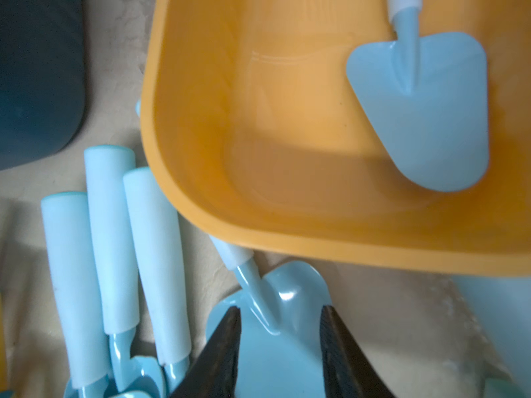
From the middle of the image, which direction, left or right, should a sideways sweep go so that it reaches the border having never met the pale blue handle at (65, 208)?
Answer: Right.
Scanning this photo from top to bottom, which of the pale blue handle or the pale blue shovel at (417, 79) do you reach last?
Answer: The pale blue handle.
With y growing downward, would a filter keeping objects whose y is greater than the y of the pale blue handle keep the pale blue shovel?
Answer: No.
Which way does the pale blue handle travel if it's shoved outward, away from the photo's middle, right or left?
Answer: Left.
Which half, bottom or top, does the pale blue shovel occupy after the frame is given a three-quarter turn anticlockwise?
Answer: Bottom.
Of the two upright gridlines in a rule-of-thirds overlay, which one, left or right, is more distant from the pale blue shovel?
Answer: Left.
